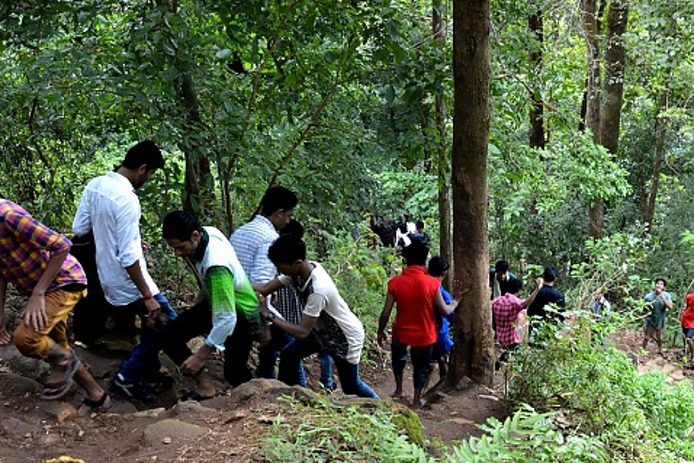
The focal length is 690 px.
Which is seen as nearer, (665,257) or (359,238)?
(359,238)

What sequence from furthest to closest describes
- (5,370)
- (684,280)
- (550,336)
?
(684,280) → (550,336) → (5,370)

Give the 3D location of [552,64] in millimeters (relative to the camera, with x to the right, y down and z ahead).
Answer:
(3647, -2960, 12055)

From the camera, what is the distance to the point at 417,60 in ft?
22.4

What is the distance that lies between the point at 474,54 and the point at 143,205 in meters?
3.25

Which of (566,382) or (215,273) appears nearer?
(215,273)

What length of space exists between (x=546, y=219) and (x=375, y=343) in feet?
28.0

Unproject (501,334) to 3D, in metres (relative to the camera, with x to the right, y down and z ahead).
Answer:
(1.83, 1.22, 7.96)

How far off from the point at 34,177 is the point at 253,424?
15.6ft

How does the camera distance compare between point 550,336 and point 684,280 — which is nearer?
point 550,336

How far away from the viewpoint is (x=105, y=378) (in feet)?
17.5

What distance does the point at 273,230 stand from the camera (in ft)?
18.8

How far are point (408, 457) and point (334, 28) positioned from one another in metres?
4.43

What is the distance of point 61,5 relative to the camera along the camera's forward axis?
19.6 feet

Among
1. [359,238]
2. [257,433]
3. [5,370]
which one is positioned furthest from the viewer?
[359,238]

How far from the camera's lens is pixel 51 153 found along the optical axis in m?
7.83

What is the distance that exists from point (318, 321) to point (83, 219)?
186 centimetres

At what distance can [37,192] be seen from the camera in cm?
771

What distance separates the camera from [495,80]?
7448 mm

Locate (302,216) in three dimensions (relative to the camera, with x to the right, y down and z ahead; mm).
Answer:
(-436, -142, 7177)

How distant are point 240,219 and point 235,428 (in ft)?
14.7

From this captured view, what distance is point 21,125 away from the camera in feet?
24.3

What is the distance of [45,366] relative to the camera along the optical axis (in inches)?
199
